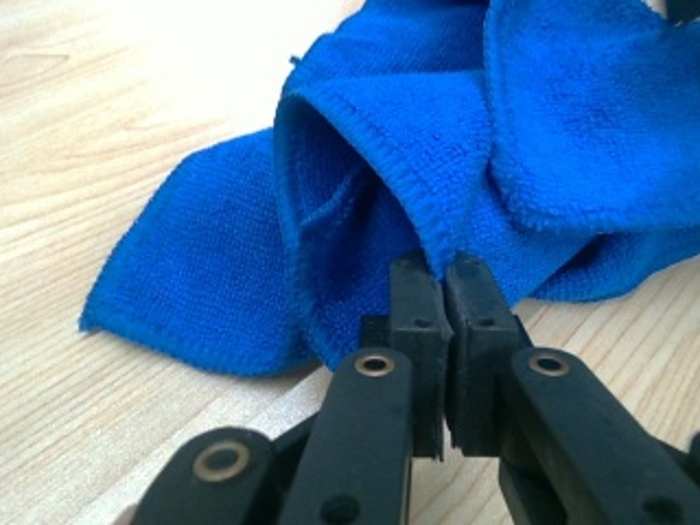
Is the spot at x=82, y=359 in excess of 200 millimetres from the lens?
no
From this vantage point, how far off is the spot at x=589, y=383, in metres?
about 0.063 metres
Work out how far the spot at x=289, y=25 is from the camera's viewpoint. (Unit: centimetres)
about 21.2 centimetres
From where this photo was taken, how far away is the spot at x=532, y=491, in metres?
about 0.066 metres
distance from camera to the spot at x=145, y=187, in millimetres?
about 162 millimetres
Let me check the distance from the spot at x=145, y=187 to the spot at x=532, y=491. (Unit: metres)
about 0.146 metres
